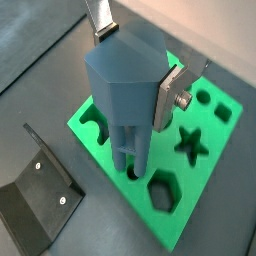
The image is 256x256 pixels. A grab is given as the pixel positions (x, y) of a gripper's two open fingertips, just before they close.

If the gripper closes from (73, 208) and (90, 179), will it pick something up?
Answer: No

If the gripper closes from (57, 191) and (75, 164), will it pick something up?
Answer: Yes

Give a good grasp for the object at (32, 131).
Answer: [[50, 172], [63, 155]]

